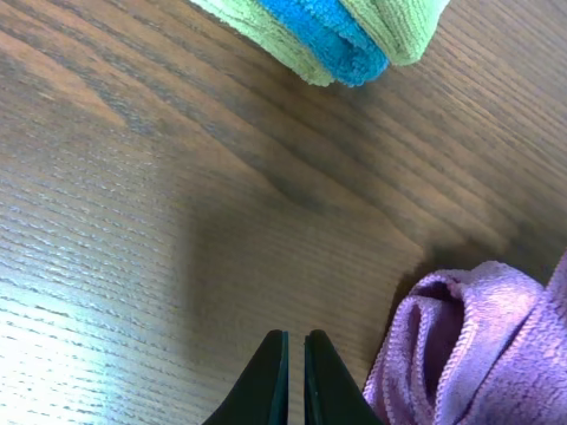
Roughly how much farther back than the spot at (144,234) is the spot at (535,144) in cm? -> About 7.4 centimeters further away.
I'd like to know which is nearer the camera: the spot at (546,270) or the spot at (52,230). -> The spot at (52,230), by the look of it.
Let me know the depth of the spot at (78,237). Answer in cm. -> The depth is 15.6 centimeters.
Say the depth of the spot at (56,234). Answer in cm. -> It's roughly 15.4 centimeters from the lens.
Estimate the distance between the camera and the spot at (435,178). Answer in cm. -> That's 21.2 centimeters.
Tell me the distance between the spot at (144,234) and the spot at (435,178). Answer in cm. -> Best guess: 15.4 centimeters.
